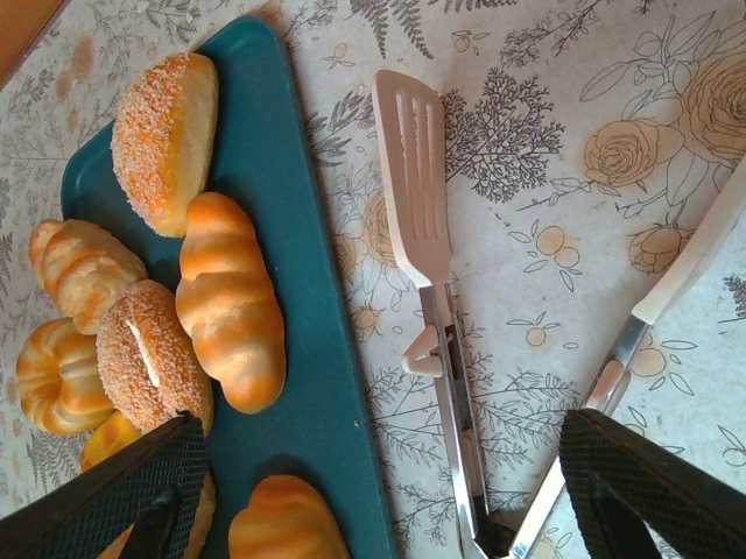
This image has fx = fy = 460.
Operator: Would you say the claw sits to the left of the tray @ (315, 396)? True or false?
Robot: False.
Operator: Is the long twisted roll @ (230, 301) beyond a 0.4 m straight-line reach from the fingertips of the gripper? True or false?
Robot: False.
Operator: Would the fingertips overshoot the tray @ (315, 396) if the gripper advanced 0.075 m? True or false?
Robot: False.
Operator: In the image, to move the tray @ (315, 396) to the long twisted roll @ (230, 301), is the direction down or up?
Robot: up
